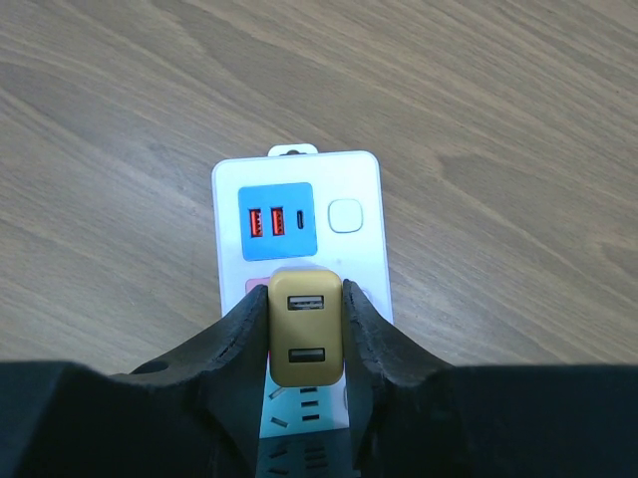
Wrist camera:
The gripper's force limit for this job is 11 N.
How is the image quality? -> Slightly soft and low resolution
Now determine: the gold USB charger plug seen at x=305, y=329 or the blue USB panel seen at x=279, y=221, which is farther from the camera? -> The blue USB panel.
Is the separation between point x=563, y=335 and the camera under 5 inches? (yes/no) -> No.
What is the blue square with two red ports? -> It is a panel of USB ports.
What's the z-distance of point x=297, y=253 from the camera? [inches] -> 7.0 inches.
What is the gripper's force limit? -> The gripper's force limit is 11 N.
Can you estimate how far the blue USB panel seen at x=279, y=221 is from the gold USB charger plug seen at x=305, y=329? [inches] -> 2.2 inches.
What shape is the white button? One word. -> Square
